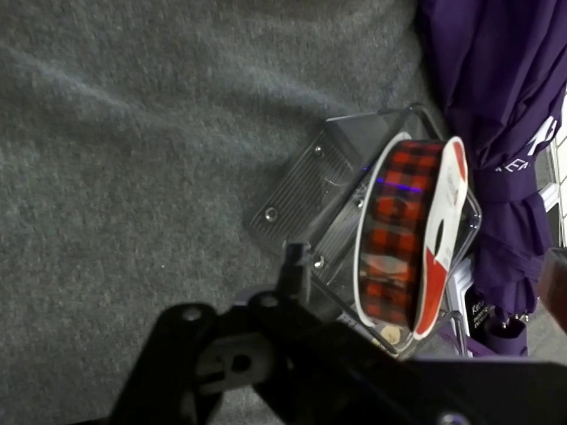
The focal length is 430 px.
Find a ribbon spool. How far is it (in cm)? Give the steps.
Pixel: (399, 266)
Edge pixels: (387, 323), (428, 140)
Span in pixels = √((428 − 387)² + (323 − 140)²) = 188 px
True span ≈ 8.2 cm
Depth = focal length × true span ÷ span in pixels = 430 × 8.2 ÷ 188 = 18.8 cm
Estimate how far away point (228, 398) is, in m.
0.260
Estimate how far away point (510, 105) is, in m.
0.275
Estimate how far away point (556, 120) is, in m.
0.317
